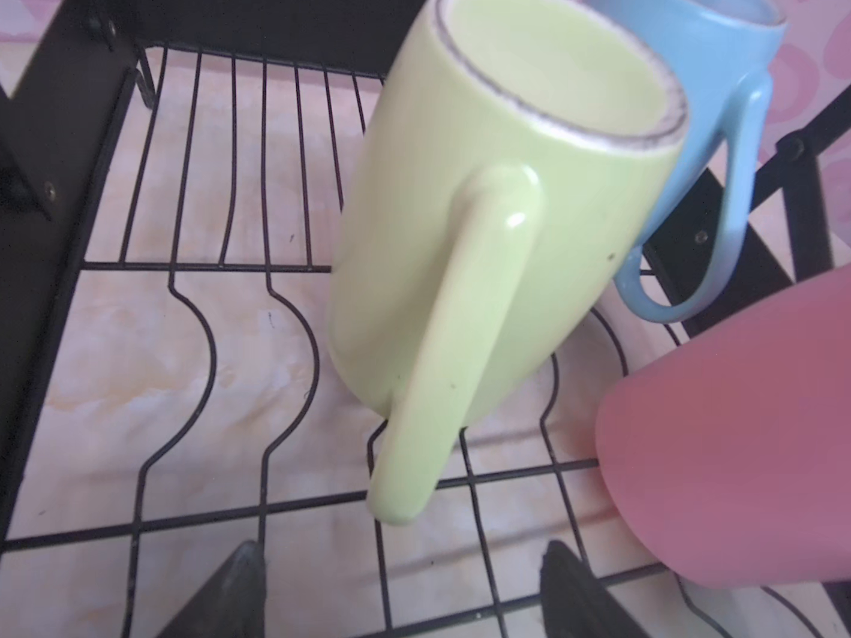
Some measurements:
When the yellow-green mug at (528, 128) is pulled away from the pink tumbler, which side of the yellow-green mug at (528, 128) goes last, left or right? right
Suppose the pink tumbler is centered in the frame; which way should the camera turn to center the yellow-green mug at (528, 128) instead, right or left? left
Advising a photographer using on-camera flash on two matching objects: which risks being underexposed, the yellow-green mug at (528, 128) or the light blue mug at (704, 21)? the light blue mug
Relative to the light blue mug at (704, 21), is a rightward gripper move in the camera view a move away from or toward it? toward
Which side edge, right or left, would the light blue mug at (704, 21) leave the frame through if it took the longest horizontal path out? left
If this were one lens of a stereo pair, which would show the smaller disparity between left and right images: the light blue mug at (704, 21) or the yellow-green mug at (528, 128)? the light blue mug
